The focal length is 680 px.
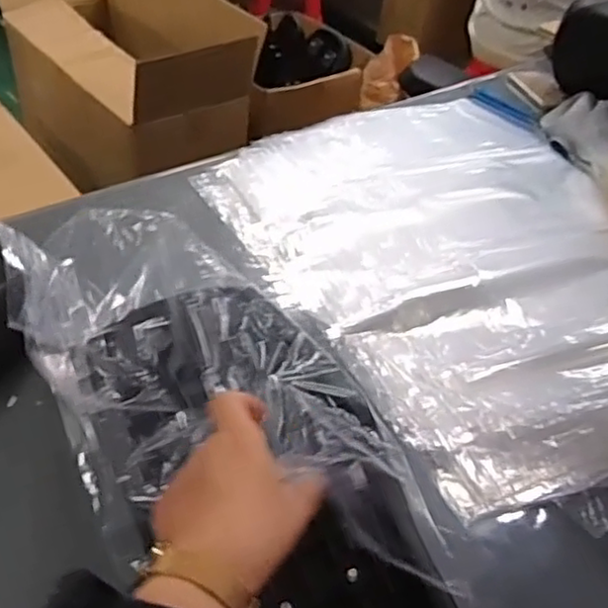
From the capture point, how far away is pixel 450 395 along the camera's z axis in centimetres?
71.2

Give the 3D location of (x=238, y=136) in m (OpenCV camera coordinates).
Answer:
(-0.171, -0.436, 1.779)

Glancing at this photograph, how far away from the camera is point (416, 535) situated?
0.495m

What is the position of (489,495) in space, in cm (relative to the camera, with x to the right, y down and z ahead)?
(17.1, 17.7, 63.6)

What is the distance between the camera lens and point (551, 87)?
1.309 m

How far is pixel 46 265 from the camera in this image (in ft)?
2.318

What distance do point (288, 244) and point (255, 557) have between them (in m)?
0.562

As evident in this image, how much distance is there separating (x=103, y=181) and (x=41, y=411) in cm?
129.5

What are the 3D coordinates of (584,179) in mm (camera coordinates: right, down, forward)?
(435, -193, 1083)

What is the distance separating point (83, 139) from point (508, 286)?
4.508ft

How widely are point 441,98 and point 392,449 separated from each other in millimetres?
951

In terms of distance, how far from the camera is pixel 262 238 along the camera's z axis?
874 mm

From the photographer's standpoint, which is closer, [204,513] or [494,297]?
[204,513]

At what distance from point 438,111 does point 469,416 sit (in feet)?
2.245

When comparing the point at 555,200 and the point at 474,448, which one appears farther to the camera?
the point at 555,200

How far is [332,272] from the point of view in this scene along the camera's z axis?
85.6 cm

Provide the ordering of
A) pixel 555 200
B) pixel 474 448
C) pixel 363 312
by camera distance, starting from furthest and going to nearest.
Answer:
pixel 555 200
pixel 363 312
pixel 474 448

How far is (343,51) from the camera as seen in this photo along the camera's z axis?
6.375ft

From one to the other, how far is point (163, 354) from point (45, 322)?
0.181 meters

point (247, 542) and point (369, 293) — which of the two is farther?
point (369, 293)

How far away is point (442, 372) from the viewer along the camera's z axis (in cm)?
73.8

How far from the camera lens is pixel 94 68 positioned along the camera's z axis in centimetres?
179.0

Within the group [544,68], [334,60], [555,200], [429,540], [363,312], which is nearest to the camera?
[429,540]
